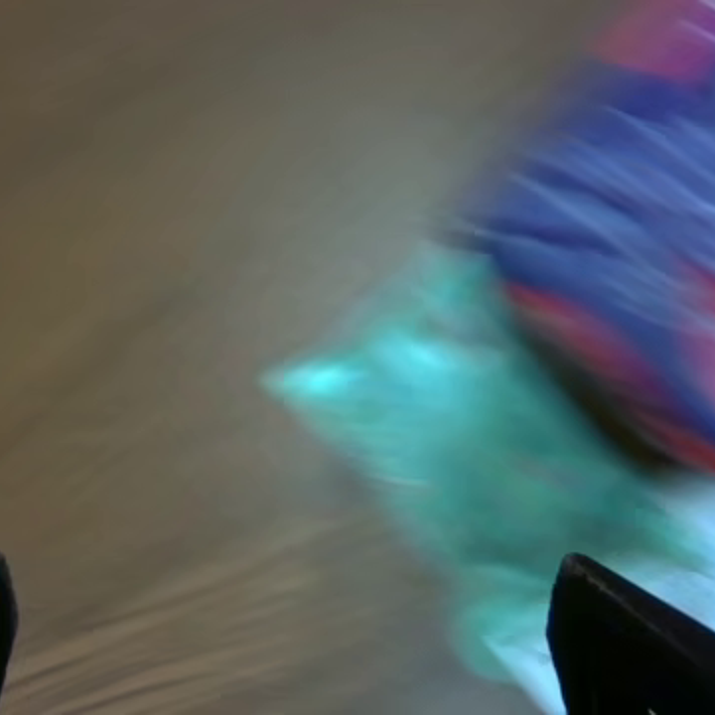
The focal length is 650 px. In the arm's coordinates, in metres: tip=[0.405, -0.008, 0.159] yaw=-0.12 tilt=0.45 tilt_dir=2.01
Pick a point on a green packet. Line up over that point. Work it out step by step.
Green packet: at (424, 390)
Spot straight below the gripper: (384, 423)
Error right in the image ≈ 0.014 m
Error up in the image ≈ 0.014 m
Image right, in the arm's axes = (cos(yaw), sin(yaw)) = (cos(-0.12), sin(-0.12)) = (0.993, -0.120)
Image up, in the arm's axes = (-sin(yaw), cos(yaw)) = (0.120, 0.993)
Move = error right * image right + error up * image up = 0.014 * (0.993, -0.120) + 0.014 * (0.120, 0.993) = (0.016, 0.012) m
Goal = tip + move = (0.405, -0.008) + (0.016, 0.012) = (0.421, 0.004) m
Distance to move = sqrt(0.016^2 + 0.012^2) = 0.02000 m
Lined up to begin with (within 0.02 m)? 0.02000 >= 0.02, so no
